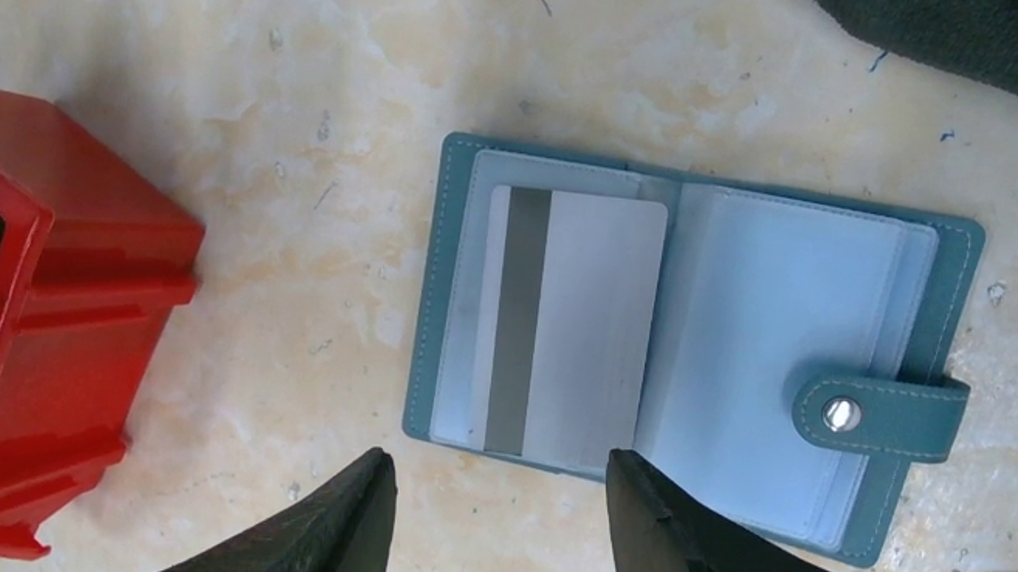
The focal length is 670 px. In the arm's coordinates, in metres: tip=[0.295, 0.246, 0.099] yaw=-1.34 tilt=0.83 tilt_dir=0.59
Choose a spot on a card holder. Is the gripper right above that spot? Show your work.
Card holder: at (905, 282)
Going straight down, the gripper lands at: (585, 411)
Offset right in the image ≈ 0.089 m
Offset up in the image ≈ 0.041 m
Image right, in the arm's axes = (cos(yaw), sin(yaw)) = (cos(-1.34), sin(-1.34)) = (0.229, -0.973)
Image up, in the arm's axes = (-sin(yaw), cos(yaw)) = (0.973, 0.229)
Move = offset right × image right + offset up × image up = 0.089 × (0.229, -0.973) + 0.041 × (0.973, 0.229) = (0.060, -0.077) m
New position = tip + move = (0.295, 0.246) + (0.060, -0.077) = (0.355, 0.169) m
Length of the move = √(0.060² + (-0.077)²) = 0.098 m
Lined up (within 0.02 m)? 0.098 ≥ 0.02, so no
